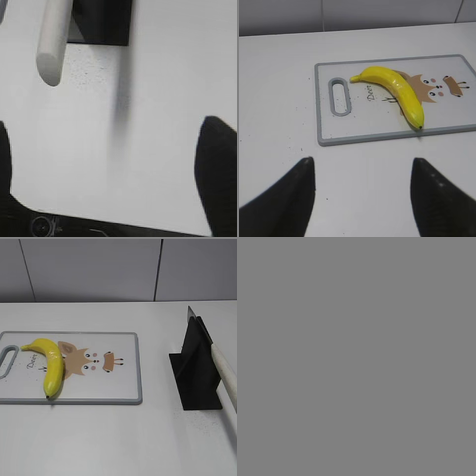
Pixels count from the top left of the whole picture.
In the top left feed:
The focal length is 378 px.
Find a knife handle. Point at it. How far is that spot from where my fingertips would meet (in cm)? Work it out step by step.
Where the fingertips would meet: pixel (104, 149), depth ~ 12.1 cm
Knife handle: pixel (56, 7), depth ~ 29.2 cm
Ahead = object depth - fingertip depth = 29.2 - 12.1 = 17.1 cm
Right of the fingertips ~ -3.8 cm
Down from the fingertips ~ -7.4 cm
Total distance = sqrt(ahead**2 + right**2 + down**2) = sqrt(17.1**2 + (-3.8)**2 + (-7.4)**2) = 19.0 cm
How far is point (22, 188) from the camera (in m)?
0.403
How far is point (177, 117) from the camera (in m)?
0.400
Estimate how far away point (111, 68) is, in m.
0.428
